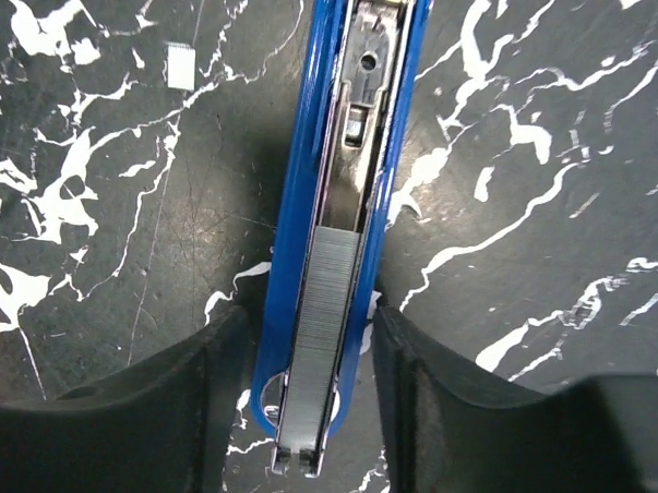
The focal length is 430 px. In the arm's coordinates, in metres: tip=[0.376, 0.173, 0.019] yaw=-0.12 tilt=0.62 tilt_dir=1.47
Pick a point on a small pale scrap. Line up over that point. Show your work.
Small pale scrap: at (181, 55)
Spot straight below the gripper: (310, 314)
Error right in the picture ≈ -0.039 m
Error up in the picture ≈ 0.082 m
Picture right, in the arm's axes = (cos(yaw), sin(yaw)) = (cos(-0.12), sin(-0.12)) = (0.993, -0.120)
Picture up, in the arm's axes = (-sin(yaw), cos(yaw)) = (0.120, 0.993)
Move = error right × picture right + error up × picture up = -0.039 × (0.993, -0.120) + 0.082 × (0.120, 0.993) = (-0.029, 0.086) m
Target = tip + move = (0.376, 0.173) + (-0.029, 0.086) = (0.347, 0.259) m
Length of the move = √((-0.029)² + 0.086²) = 0.091 m
Lined up already (within 0.02 m)? 0.091 ≥ 0.02, so no
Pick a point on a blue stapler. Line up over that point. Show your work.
Blue stapler: at (366, 43)
Spot straight below the gripper: (310, 314)
Error right in the picture ≈ 0.014 m
Error up in the picture ≈ 0.080 m
Picture right, in the arm's axes = (cos(yaw), sin(yaw)) = (cos(-0.12), sin(-0.12)) = (0.993, -0.120)
Picture up, in the arm's axes = (-sin(yaw), cos(yaw)) = (0.120, 0.993)
Move = error right × picture right + error up × picture up = 0.014 × (0.993, -0.120) + 0.080 × (0.120, 0.993) = (0.024, 0.078) m
Target = tip + move = (0.376, 0.173) + (0.024, 0.078) = (0.400, 0.251) m
Length of the move = √(0.024² + 0.078²) = 0.082 m
Lined up already (within 0.02 m)? 0.082 ≥ 0.02, so no
